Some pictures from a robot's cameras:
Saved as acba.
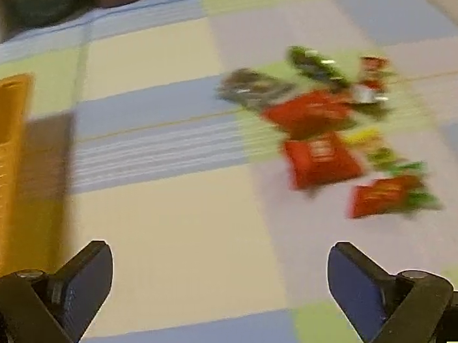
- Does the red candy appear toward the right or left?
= right
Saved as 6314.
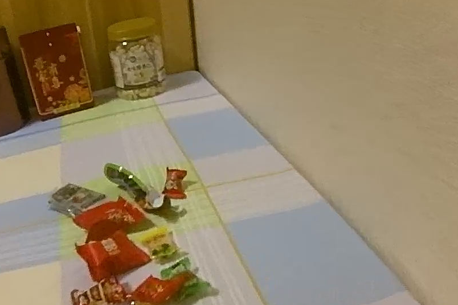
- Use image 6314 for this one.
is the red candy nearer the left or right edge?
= left
